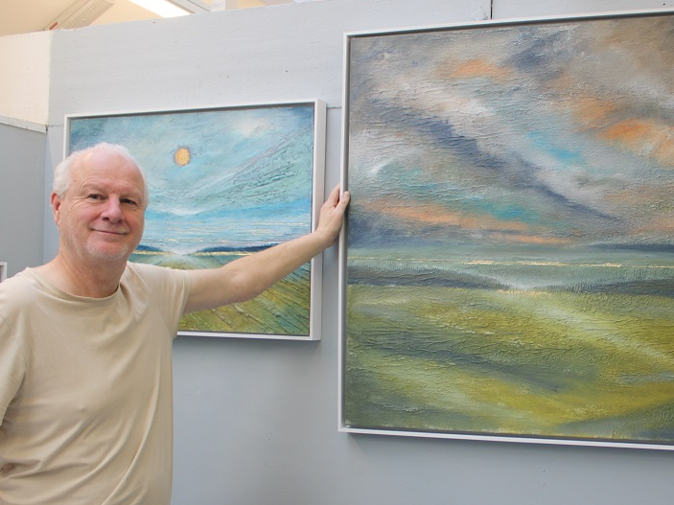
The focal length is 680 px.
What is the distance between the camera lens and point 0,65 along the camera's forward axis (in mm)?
2616

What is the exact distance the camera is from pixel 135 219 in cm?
164

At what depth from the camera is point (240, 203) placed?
213 cm

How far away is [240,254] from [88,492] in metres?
0.82

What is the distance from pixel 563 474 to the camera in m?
1.85

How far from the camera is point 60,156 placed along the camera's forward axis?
2470mm

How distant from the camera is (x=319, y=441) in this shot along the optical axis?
207cm

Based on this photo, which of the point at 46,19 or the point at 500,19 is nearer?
the point at 500,19

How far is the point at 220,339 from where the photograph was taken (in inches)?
86.9

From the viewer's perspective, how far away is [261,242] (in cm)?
209

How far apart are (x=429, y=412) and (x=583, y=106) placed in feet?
3.11

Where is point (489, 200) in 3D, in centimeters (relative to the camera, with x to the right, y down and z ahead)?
(42, -14, 186)

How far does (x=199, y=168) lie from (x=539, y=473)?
1.38m

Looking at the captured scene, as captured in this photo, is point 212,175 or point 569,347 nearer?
point 569,347

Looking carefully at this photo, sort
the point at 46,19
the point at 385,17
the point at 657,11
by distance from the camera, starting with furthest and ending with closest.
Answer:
1. the point at 46,19
2. the point at 385,17
3. the point at 657,11

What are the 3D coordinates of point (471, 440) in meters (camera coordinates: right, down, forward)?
(0.38, 0.54, 1.92)

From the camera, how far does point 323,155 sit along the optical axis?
6.81ft

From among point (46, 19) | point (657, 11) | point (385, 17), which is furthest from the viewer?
point (46, 19)

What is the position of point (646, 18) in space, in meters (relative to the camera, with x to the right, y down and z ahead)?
(0.82, -0.62, 1.74)

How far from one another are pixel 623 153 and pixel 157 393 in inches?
53.2

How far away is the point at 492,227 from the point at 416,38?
59 centimetres

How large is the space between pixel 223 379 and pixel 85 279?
70 cm

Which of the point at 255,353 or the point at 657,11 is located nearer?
the point at 657,11
